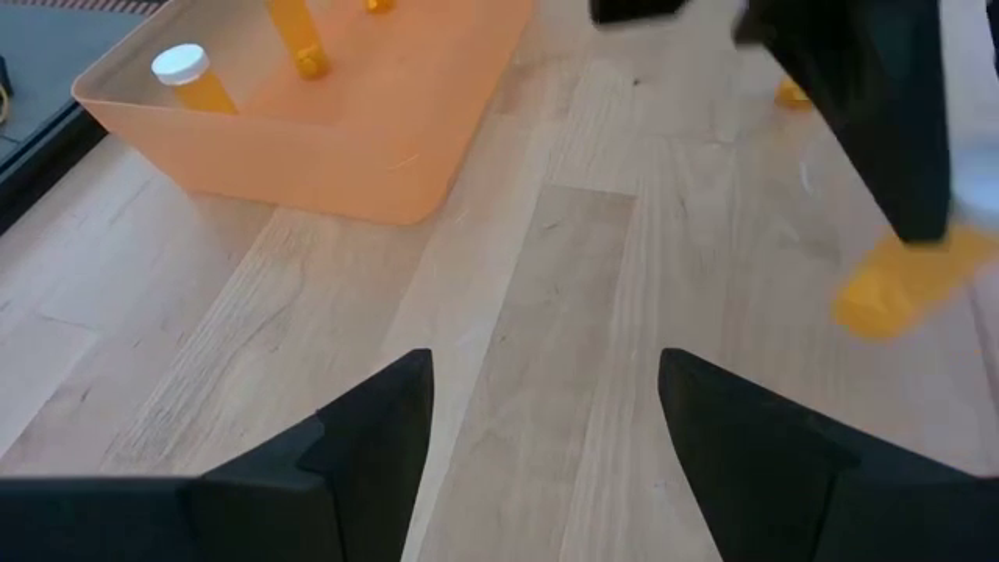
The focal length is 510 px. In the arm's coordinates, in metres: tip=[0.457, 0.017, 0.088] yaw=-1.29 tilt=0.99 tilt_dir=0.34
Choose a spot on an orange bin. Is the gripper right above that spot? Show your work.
Orange bin: at (345, 142)
Spot straight below the gripper: (555, 488)
Offset right in the picture ~ -0.077 m
Offset up in the picture ~ 0.121 m
Picture right, in the arm's axes = (cos(yaw), sin(yaw)) = (cos(-1.29), sin(-1.29)) = (0.277, -0.961)
Picture up, in the arm's axes = (-sin(yaw), cos(yaw)) = (0.961, 0.277)
Move = offset right * picture right + offset up * picture up = -0.077 * (0.277, -0.961) + 0.121 * (0.961, 0.277) = (0.095, 0.108) m
Target = tip + move = (0.457, 0.017) + (0.095, 0.108) = (0.552, 0.125) m
Length of the move = sqrt(0.095**2 + 0.108**2) = 0.144 m
Lined up (within 0.02 m)? 0.144 >= 0.02, so no
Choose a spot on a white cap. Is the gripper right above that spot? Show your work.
White cap: at (181, 61)
Spot straight below the gripper: (555, 488)
Offset right in the picture ~ -0.175 m
Offset up in the picture ~ 0.192 m
Picture right, in the arm's axes = (cos(yaw), sin(yaw)) = (cos(-1.29), sin(-1.29)) = (0.277, -0.961)
Picture up, in the arm's axes = (-sin(yaw), cos(yaw)) = (0.961, 0.277)
Move = offset right * picture right + offset up * picture up = -0.175 * (0.277, -0.961) + 0.192 * (0.961, 0.277) = (0.136, 0.221) m
Target = tip + move = (0.457, 0.017) + (0.136, 0.221) = (0.593, 0.238) m
Length of the move = sqrt(0.136**2 + 0.221**2) = 0.259 m
Lined up (within 0.02 m)? 0.259 >= 0.02, so no
